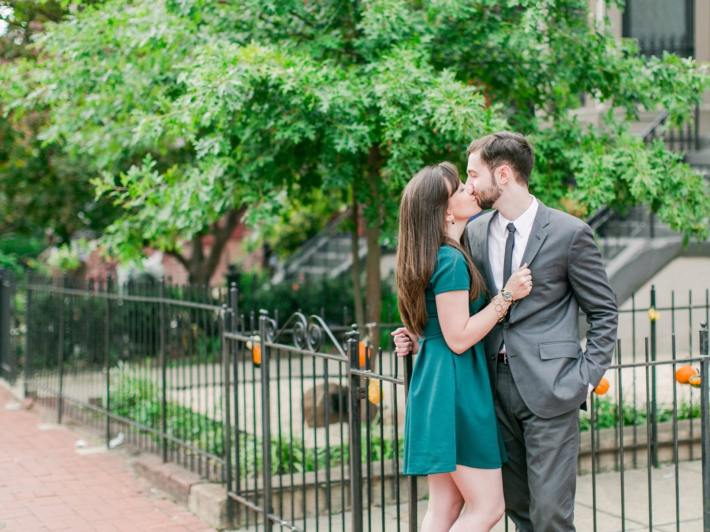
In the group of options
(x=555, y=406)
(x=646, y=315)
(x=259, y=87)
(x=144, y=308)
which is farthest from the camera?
(x=646, y=315)

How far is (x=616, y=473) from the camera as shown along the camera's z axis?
616 centimetres

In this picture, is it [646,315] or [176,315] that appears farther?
[646,315]

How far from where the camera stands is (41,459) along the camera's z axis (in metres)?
7.04

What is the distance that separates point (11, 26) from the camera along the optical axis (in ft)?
31.3

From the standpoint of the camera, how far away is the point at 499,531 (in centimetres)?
507

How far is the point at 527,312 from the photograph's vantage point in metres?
3.17

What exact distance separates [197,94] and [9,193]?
7.89 metres

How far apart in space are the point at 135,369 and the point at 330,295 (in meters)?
6.05

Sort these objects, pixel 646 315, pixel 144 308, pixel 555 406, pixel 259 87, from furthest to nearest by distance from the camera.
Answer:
pixel 646 315 → pixel 144 308 → pixel 259 87 → pixel 555 406

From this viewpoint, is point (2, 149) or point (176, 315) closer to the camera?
point (176, 315)

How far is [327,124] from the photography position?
19.1ft

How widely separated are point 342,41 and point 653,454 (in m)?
3.88

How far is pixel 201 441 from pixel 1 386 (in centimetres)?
512

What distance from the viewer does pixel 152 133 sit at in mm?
6250

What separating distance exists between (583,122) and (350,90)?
7.90 ft

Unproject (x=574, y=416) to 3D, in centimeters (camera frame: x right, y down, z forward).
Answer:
(86, 59, 317)

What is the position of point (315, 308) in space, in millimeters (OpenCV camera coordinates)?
(-638, 688, 13165)

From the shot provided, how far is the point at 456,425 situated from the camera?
3209mm

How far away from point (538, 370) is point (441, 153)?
11.3ft

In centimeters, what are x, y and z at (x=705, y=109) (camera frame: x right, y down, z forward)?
(561, -251, 1299)

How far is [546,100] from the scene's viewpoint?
696cm

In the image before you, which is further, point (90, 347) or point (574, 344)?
point (90, 347)
